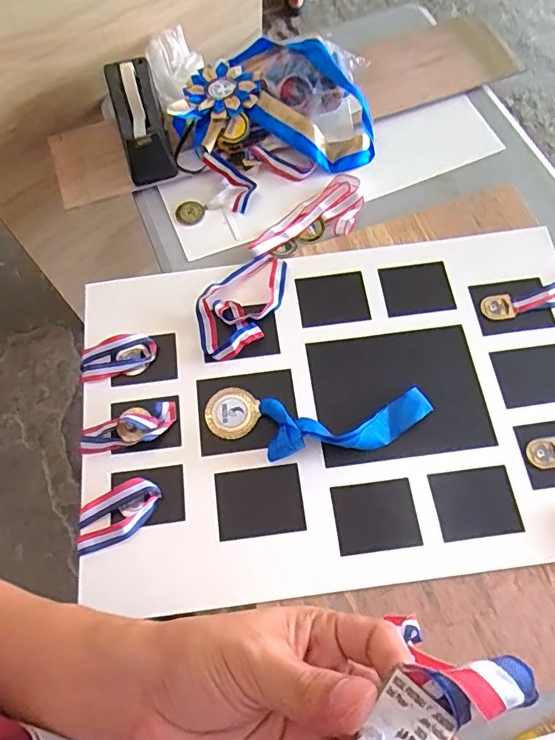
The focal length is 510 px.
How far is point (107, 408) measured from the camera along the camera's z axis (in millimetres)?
738

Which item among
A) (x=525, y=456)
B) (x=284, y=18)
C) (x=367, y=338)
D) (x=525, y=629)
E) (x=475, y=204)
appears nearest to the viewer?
(x=525, y=629)

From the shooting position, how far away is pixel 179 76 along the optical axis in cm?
95.1

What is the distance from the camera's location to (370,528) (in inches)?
26.08

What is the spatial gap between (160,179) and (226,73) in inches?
9.02

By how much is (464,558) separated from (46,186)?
3.415 ft

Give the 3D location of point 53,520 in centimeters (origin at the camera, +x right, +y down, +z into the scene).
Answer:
(-61.9, 41.7, 141.5)

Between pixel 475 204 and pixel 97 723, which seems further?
pixel 475 204

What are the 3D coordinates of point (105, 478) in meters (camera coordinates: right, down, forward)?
(-0.234, 0.147, 0.697)

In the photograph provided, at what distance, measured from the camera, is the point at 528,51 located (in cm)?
210.6

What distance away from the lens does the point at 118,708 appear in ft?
0.769

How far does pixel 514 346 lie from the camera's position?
76.5 centimetres

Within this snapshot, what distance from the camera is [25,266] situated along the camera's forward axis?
1619mm

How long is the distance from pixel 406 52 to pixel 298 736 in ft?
3.719

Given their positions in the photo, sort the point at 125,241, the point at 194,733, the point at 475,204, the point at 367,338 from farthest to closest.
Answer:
the point at 125,241, the point at 475,204, the point at 367,338, the point at 194,733

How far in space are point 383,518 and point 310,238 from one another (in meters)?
0.465

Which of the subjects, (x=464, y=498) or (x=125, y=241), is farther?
(x=125, y=241)

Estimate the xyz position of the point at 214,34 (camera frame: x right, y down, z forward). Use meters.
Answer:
(-0.129, -0.689, 1.052)

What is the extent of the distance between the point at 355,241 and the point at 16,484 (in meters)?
1.183

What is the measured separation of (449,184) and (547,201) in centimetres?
16.5

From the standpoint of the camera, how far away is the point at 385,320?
0.783 m

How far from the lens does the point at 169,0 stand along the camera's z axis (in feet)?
3.096

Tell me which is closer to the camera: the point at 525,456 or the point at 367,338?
the point at 525,456
